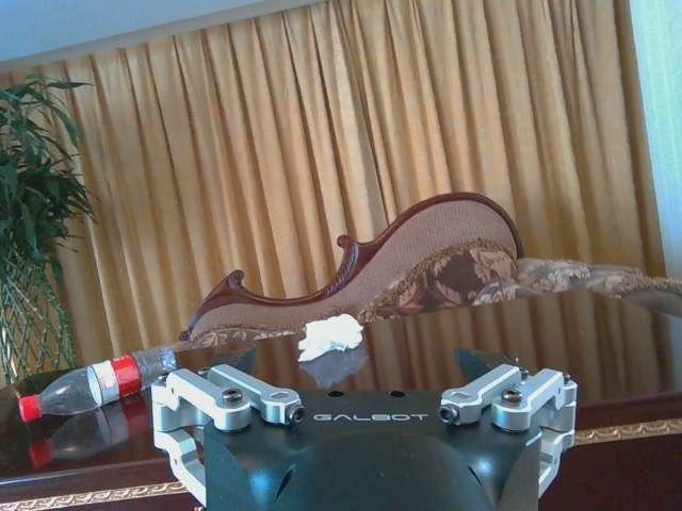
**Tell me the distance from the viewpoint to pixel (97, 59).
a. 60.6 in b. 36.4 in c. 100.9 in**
c. 100.9 in

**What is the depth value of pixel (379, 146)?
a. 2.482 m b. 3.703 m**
a. 2.482 m

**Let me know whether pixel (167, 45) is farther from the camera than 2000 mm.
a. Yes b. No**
a. Yes

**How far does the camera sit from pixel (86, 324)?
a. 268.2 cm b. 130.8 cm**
a. 268.2 cm

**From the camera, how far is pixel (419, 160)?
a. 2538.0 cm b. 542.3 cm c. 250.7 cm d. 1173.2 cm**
c. 250.7 cm

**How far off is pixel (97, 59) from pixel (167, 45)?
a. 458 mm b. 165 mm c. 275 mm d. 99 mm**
a. 458 mm

